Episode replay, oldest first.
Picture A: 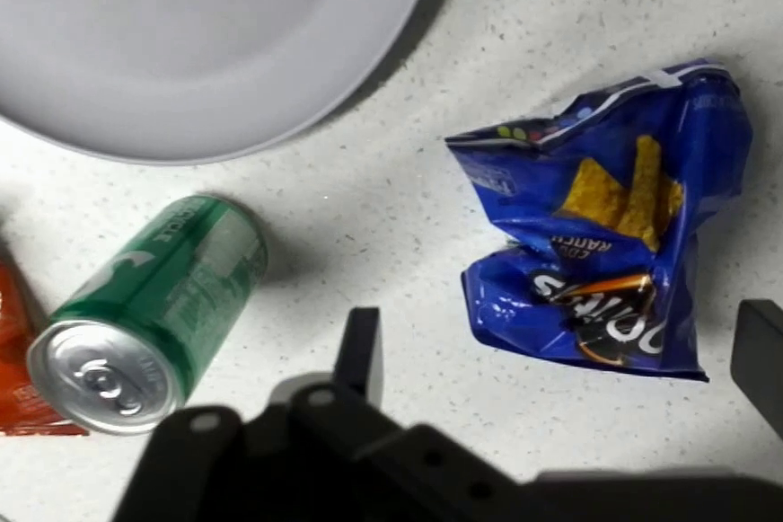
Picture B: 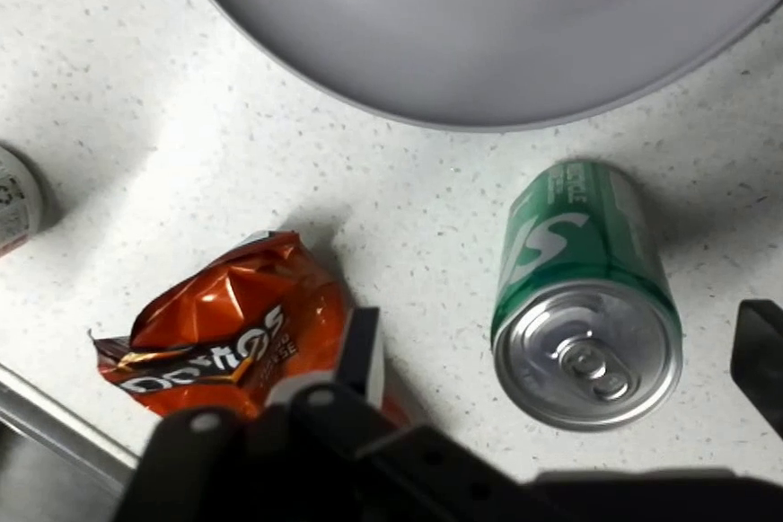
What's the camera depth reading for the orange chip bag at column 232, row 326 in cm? 27.5
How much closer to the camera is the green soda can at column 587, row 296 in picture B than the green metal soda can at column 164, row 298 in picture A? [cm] 5.6
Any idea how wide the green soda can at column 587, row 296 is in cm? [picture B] 5.3
